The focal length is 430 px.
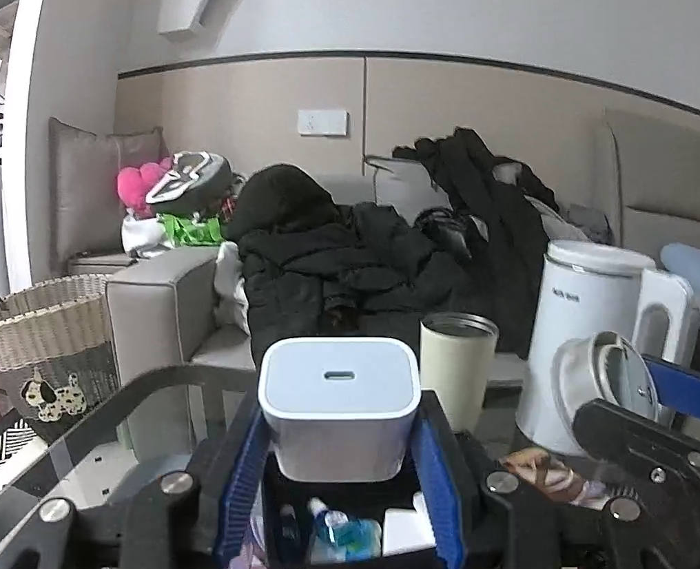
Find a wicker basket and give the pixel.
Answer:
(47, 337)

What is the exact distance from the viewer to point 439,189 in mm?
1130

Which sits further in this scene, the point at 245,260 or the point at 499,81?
the point at 499,81

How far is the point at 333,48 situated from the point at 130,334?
119.7cm

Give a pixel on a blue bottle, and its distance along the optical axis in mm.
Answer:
(337,529), 264 mm

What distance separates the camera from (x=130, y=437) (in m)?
0.428

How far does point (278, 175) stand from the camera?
1133 mm

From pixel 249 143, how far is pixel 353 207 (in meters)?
0.555

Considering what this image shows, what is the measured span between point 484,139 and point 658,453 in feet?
4.795

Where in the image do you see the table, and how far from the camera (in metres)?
(81, 467), 0.349 metres

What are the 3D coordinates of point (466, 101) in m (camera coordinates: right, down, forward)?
(0.415, -0.651, 1.371)

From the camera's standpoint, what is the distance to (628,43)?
4.152 feet

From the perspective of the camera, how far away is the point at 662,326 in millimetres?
357

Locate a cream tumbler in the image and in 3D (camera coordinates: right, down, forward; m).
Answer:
(457, 368), at (0.110, 0.086, 0.417)

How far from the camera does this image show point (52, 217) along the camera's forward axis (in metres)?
1.150

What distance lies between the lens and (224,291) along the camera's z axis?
1.013 metres

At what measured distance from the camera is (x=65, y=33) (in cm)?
103.6

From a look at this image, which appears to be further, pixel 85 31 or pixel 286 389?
pixel 85 31

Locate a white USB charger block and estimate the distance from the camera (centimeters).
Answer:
(340, 405), 10.5 centimeters

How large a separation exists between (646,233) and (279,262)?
1.248 meters

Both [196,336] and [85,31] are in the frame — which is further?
[85,31]

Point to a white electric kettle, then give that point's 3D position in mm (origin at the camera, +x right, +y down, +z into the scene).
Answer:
(552, 328), at (218, 46, 418)

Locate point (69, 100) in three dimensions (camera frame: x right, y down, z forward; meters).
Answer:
(-0.995, -0.665, 1.161)
